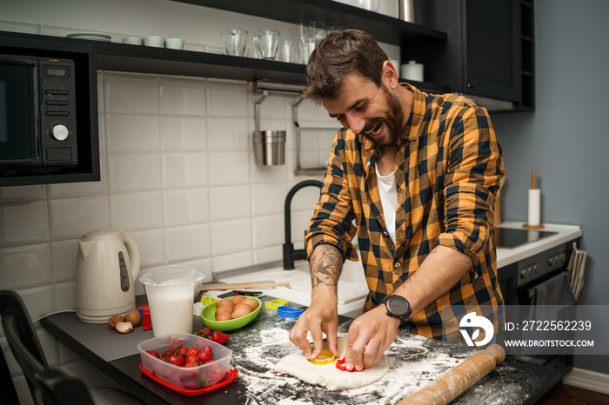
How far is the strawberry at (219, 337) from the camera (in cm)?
117.7
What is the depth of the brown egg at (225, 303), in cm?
137.5
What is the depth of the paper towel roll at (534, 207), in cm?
290.2
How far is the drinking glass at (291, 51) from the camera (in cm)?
182.1
